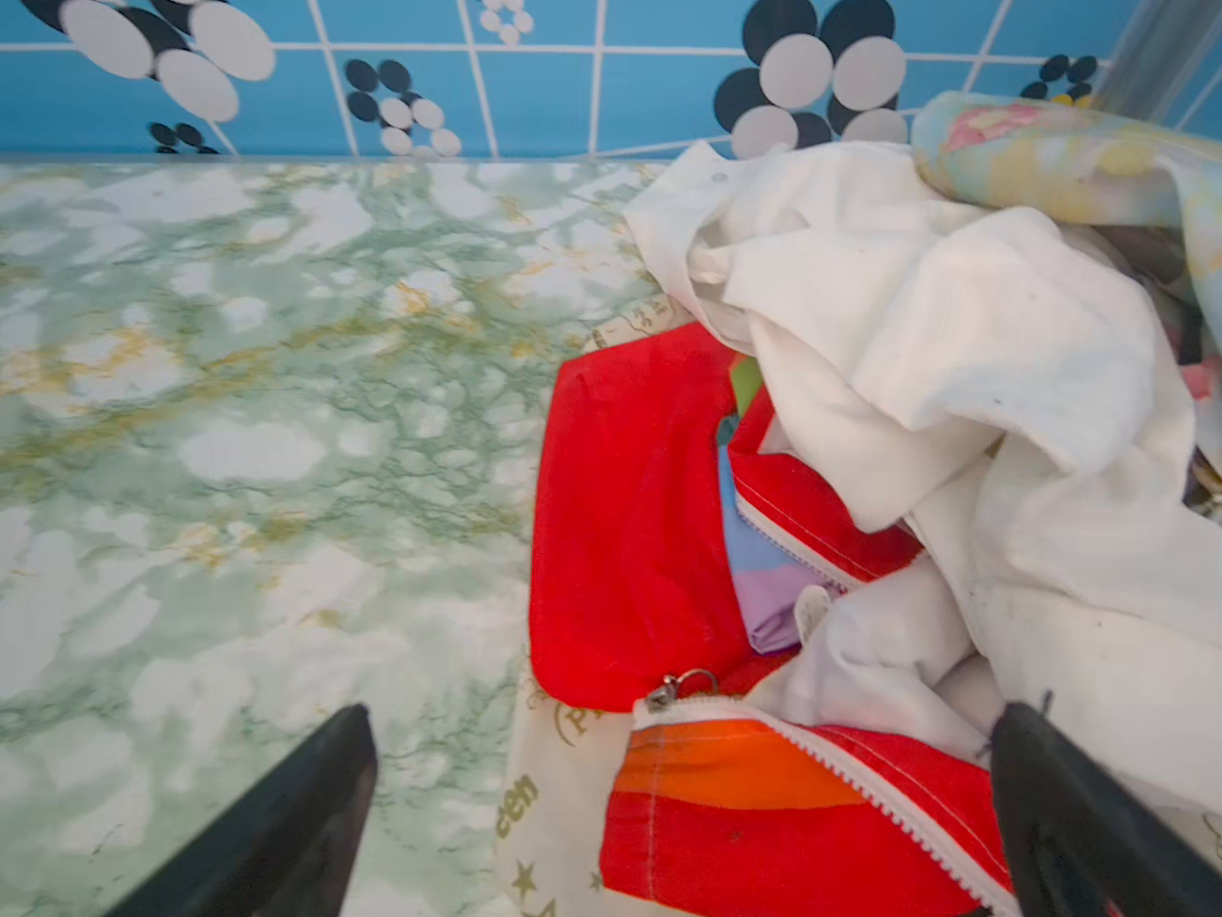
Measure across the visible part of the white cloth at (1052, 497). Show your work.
Actual span ≈ 10.6 cm
Edge pixels: (950, 586), (1183, 386)
Span in pixels = √((1183 - 950)² + (586 - 386)²) = 307 px
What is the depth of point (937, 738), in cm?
21.6
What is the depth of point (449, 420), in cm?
38.0
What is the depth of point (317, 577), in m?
0.329
